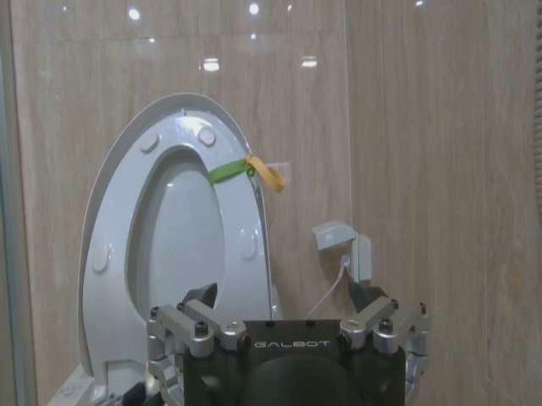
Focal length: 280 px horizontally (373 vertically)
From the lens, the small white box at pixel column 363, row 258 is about 31.4 inches away.
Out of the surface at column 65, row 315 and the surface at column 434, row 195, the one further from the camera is the surface at column 65, row 315.
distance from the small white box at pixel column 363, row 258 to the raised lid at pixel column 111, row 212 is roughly 25.8 inches
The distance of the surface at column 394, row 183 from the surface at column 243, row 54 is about 22.4 inches.
